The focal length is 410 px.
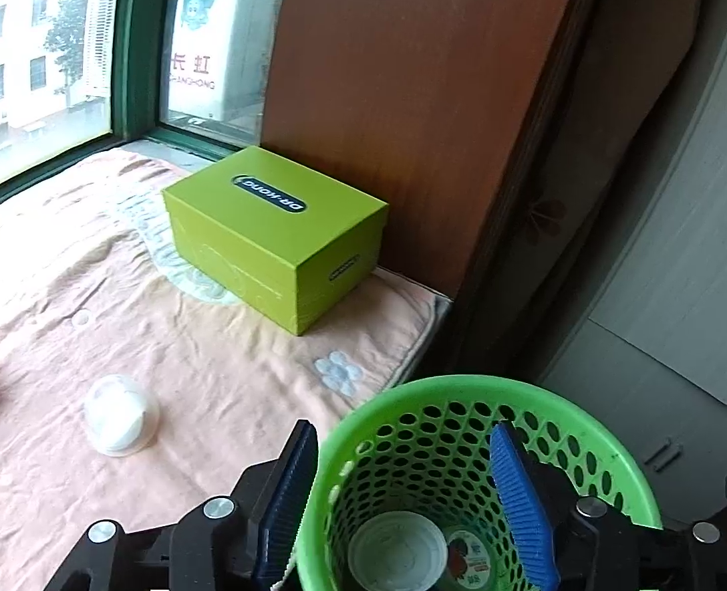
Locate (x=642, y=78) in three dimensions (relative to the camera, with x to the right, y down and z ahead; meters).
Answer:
(0.424, -0.355, 0.470)

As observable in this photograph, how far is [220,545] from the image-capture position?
0.064 meters

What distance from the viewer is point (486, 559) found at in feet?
1.276

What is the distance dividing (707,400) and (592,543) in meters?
0.801

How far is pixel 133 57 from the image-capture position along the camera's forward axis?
628 mm

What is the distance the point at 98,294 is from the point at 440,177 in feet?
1.278

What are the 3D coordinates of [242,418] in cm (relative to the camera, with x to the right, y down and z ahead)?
(-9.8, 9.7, 31.0)

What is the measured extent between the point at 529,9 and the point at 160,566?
417 mm

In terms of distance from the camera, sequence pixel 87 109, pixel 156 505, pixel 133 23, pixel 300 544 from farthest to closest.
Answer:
pixel 87 109 → pixel 133 23 → pixel 156 505 → pixel 300 544

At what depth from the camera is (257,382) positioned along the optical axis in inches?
13.35

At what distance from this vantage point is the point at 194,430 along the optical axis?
29.4 cm

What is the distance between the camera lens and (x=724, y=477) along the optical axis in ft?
1.978

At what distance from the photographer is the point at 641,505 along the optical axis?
0.236 metres

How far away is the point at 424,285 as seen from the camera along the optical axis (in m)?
0.484

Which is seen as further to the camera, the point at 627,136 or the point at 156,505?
the point at 627,136

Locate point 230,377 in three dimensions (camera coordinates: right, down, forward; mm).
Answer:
(-117, 69, 340)

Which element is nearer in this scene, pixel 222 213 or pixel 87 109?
pixel 222 213

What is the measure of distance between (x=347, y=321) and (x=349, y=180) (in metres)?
0.165

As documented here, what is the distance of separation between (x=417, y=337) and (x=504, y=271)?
1.419 ft

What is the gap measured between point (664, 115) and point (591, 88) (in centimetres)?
12.9

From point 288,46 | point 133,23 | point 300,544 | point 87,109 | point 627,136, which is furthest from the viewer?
point 87,109

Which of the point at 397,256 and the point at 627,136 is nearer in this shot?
the point at 397,256

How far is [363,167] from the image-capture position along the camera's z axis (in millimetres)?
443
